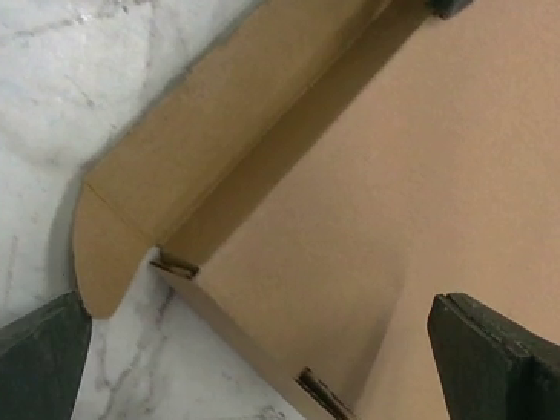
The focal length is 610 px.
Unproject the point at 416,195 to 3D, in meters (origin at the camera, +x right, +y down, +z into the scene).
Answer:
(0.038, -0.004, 0.167)

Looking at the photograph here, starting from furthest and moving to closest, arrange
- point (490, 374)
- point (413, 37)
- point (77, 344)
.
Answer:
1. point (413, 37)
2. point (77, 344)
3. point (490, 374)

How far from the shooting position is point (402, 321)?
169mm

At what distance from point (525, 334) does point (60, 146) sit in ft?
0.372

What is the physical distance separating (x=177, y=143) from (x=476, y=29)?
90mm

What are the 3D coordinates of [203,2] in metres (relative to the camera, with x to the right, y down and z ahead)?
(-0.021, -0.056, 0.164)

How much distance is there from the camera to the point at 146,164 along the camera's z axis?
6.17 inches

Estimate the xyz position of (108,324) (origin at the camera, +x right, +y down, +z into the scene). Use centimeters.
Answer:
(-4.6, 3.0, 16.0)

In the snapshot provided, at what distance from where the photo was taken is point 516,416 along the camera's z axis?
9.7cm

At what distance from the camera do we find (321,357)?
0.512 ft

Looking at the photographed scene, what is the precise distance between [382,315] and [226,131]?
0.216ft

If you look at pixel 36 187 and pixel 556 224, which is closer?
pixel 36 187

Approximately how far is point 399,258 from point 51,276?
0.092 metres

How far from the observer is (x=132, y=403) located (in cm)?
16.5

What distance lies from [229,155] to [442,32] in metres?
0.067

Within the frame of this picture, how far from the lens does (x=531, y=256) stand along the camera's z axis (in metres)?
0.194

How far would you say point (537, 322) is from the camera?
20.0 centimetres

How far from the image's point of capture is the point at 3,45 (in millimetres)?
140

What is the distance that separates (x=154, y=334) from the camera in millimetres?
166

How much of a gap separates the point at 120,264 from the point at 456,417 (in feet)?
0.296

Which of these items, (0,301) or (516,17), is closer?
(0,301)

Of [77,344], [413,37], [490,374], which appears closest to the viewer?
[490,374]
